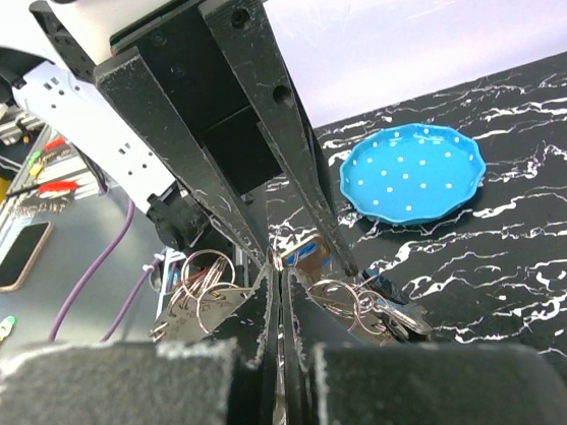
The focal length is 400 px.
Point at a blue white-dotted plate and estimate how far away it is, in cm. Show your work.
Position in the image: (408, 175)
Opposite edges: (340, 174), (483, 174)
Size in the image = 483 − 340 = 143 px
Actual size ≈ 19.3 cm
Depth = focal length × actual size / size in the image = 400 × 19.3 / 143 = 54.0 cm
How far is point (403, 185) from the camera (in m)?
0.56
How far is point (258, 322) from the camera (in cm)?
9.2
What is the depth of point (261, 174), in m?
0.21
